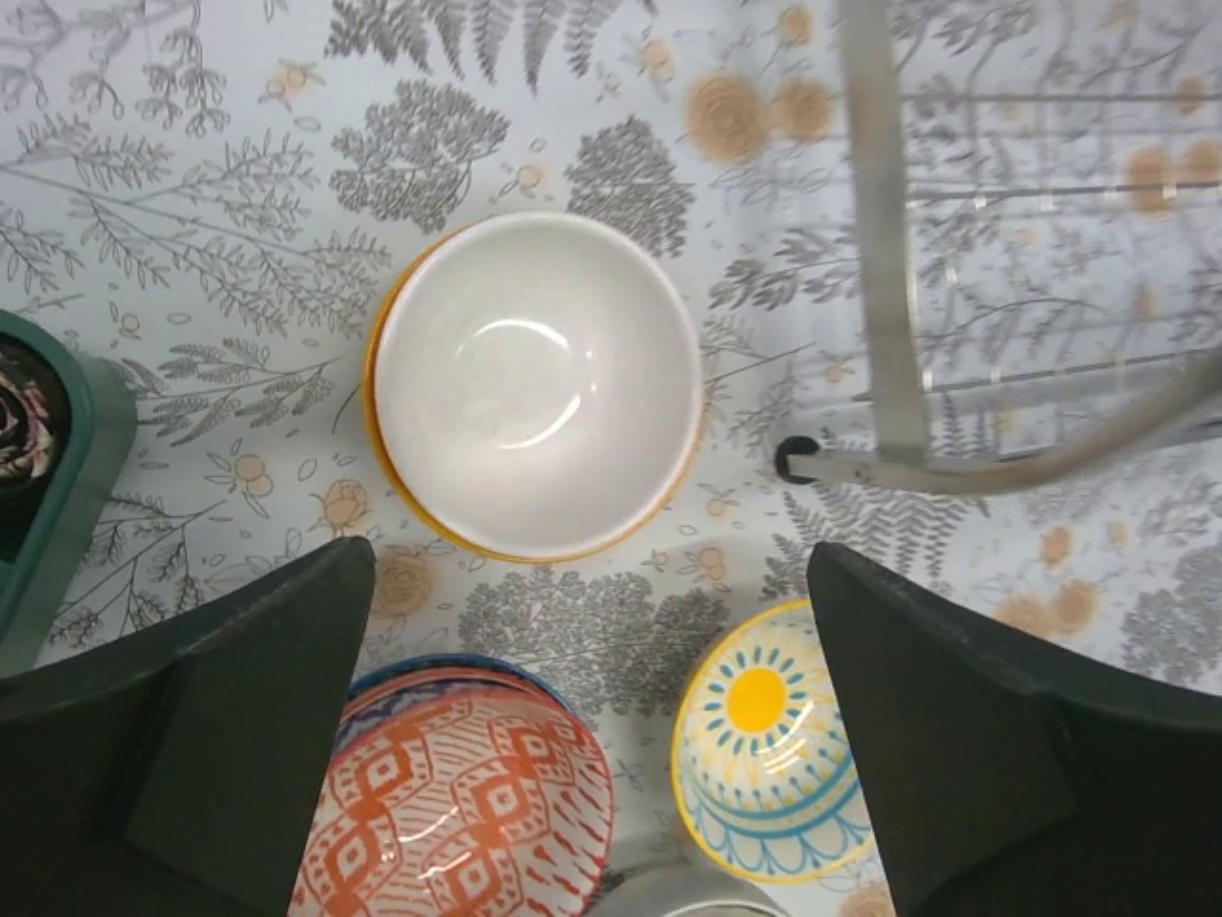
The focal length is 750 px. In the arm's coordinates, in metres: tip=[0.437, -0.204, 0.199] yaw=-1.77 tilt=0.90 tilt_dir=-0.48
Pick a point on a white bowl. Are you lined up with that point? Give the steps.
White bowl: at (541, 400)
Going straight down, the gripper lands at: (479, 507)
Error right in the image ≈ 0.030 m
Error up in the image ≈ 0.041 m
Image right, in the arm's axes = (cos(yaw), sin(yaw)) = (cos(-1.77), sin(-1.77)) = (-0.198, -0.980)
Image up, in the arm's axes = (-sin(yaw), cos(yaw)) = (0.980, -0.198)
Move = error right × image right + error up × image up = 0.030 × (-0.198, -0.980) + 0.041 × (0.980, -0.198) = (0.034, -0.038) m
New position = tip + move = (0.437, -0.204) + (0.034, -0.038) = (0.471, -0.242) m
Distance to move = √(0.034² + (-0.038)²) = 0.051 m
Lined up (within 0.02 m)? 0.051 ≥ 0.02, so no
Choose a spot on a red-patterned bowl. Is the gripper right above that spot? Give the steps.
Red-patterned bowl: at (468, 807)
Going straight down, the gripper lands at: (479, 507)
Error right in the image ≈ -0.002 m
Error up in the image ≈ -0.116 m
Image right, in the arm's axes = (cos(yaw), sin(yaw)) = (cos(-1.77), sin(-1.77)) = (-0.198, -0.980)
Image up, in the arm's axes = (-sin(yaw), cos(yaw)) = (0.980, -0.198)
Move = error right × image right + error up × image up = -0.002 × (-0.198, -0.980) + (-0.116) × (0.980, -0.198) = (-0.113, 0.025) m
New position = tip + move = (0.437, -0.204) + (-0.113, 0.025) = (0.324, -0.179) m
Distance to move = √((-0.113)² + 0.025²) = 0.116 m
Lined up (within 0.02 m)? 0.116 ≥ 0.02, so no
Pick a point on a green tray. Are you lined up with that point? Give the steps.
Green tray: at (35, 577)
Going straight down, the gripper lands at: (479, 507)
Error right in the image ≈ -0.129 m
Error up in the image ≈ -0.015 m
Image right, in the arm's axes = (cos(yaw), sin(yaw)) = (cos(-1.77), sin(-1.77)) = (-0.198, -0.980)
Image up, in the arm's axes = (-sin(yaw), cos(yaw)) = (0.980, -0.198)
Move = error right × image right + error up × image up = -0.129 × (-0.198, -0.980) + (-0.015) × (0.980, -0.198) = (0.011, 0.129) m
New position = tip + move = (0.437, -0.204) + (0.011, 0.129) = (0.448, -0.075) m
Distance to move = √(0.011² + 0.129²) = 0.129 m
Lined up (within 0.02 m)? 0.129 ≥ 0.02, so no
